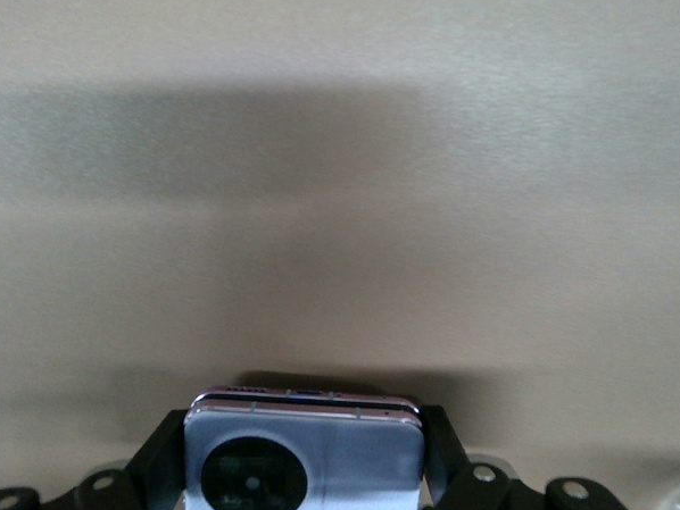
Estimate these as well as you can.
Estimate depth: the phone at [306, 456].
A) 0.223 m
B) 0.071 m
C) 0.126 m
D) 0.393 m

C)

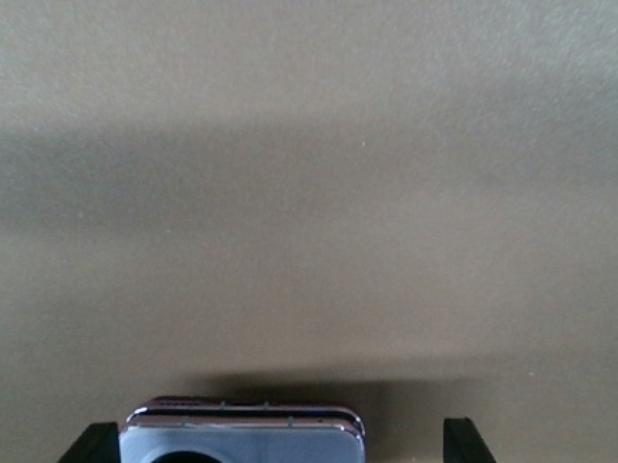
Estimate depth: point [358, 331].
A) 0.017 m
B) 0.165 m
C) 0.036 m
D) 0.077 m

B)

